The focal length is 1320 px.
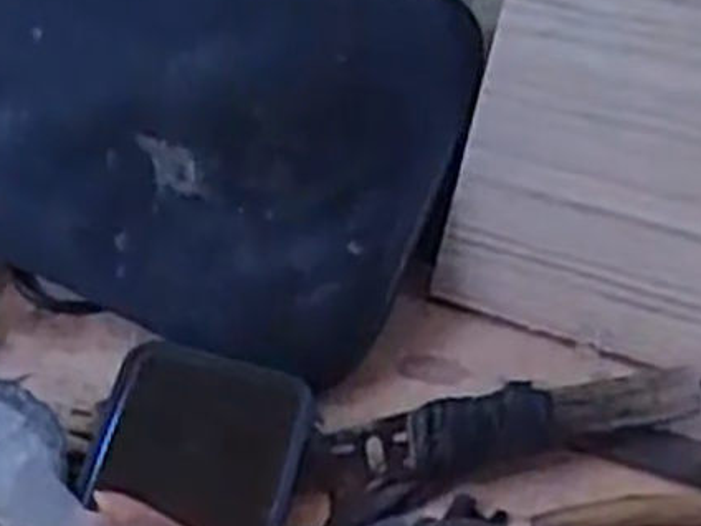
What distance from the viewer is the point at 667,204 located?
55.3 centimetres

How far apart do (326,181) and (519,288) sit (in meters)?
0.10

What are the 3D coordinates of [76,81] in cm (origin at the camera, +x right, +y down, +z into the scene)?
(-11.6, -7.7, 55.5)

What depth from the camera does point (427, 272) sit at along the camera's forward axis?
63.5 centimetres

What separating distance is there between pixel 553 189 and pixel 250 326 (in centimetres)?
13.9

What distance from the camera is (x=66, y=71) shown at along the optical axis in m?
0.56

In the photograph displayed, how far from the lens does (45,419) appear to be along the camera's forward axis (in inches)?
20.20

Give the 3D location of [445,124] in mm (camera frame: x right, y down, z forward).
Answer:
(39, -57, 552)

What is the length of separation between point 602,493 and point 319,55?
0.697 ft

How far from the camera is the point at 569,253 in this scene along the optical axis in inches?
22.55

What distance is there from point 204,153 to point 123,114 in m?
0.04

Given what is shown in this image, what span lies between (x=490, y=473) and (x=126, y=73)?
0.735 feet

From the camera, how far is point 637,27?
0.53 m

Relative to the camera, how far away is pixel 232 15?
536 mm

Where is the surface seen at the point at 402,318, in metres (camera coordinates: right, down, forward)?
(0.023, 0.025, 0.596)

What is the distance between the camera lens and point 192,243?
21.98 inches

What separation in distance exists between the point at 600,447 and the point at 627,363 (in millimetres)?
50

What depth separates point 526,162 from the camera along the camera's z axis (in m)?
0.56
